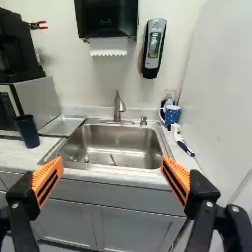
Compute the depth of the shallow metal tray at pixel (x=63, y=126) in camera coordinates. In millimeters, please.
890 mm.
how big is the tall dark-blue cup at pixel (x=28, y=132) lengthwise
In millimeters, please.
183 mm.
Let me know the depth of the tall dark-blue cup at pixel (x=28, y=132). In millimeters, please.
617 mm.
